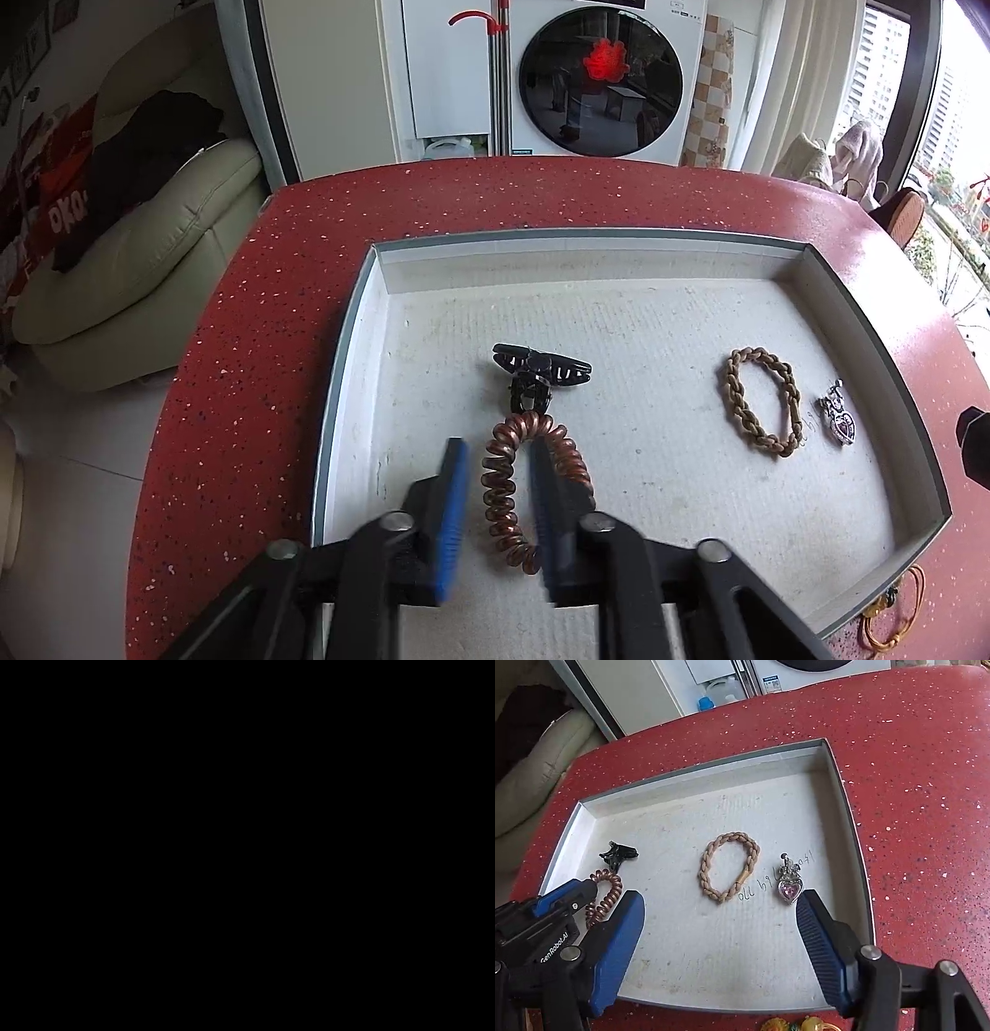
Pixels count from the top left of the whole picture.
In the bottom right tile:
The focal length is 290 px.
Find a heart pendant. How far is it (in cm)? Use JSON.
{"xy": [790, 885], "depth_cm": 19.5}
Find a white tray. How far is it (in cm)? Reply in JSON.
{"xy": [858, 858], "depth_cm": 16.2}
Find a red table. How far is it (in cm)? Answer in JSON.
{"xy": [962, 831], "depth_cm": 16.9}
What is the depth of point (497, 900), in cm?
129.9
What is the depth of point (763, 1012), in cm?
12.6
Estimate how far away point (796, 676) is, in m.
1.065
